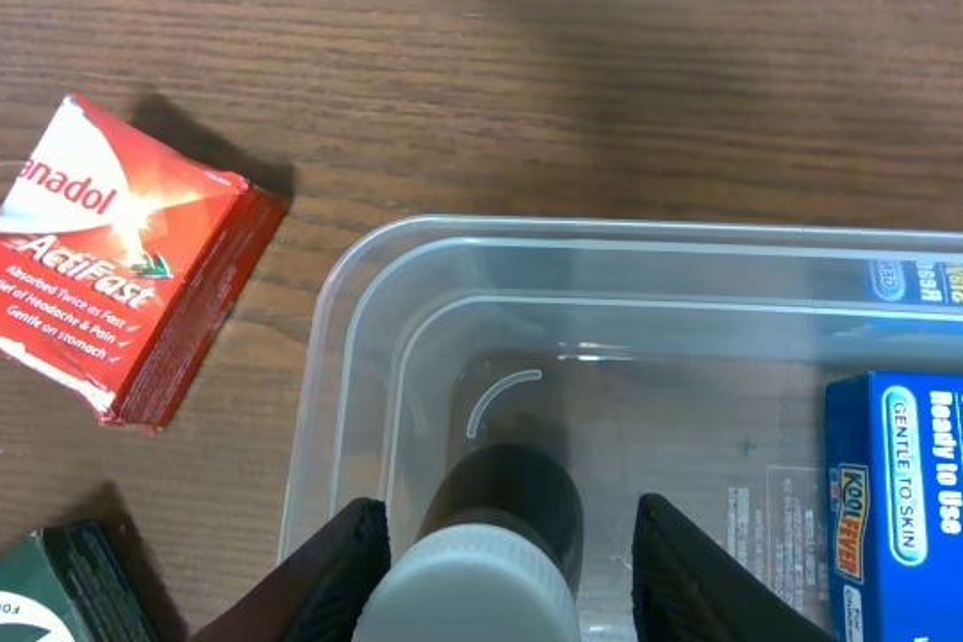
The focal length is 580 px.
- fingertip centering move for the small dark green Zam-Buk box at (49, 594): 12.3 centimetres to the left, 6.7 centimetres down
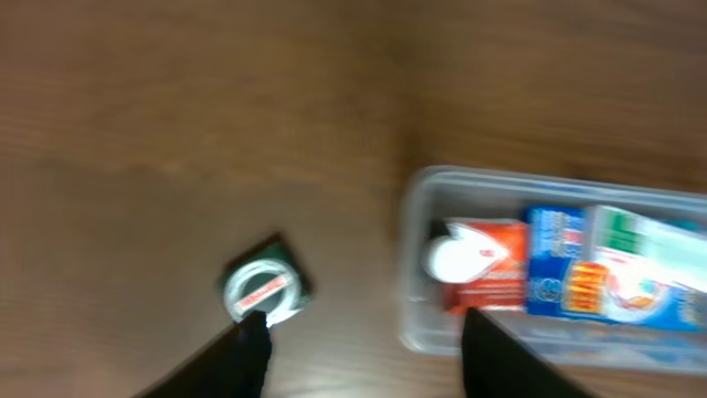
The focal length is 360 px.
- fingertip centering move for the container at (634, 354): 28.2 centimetres to the right, 22.6 centimetres down
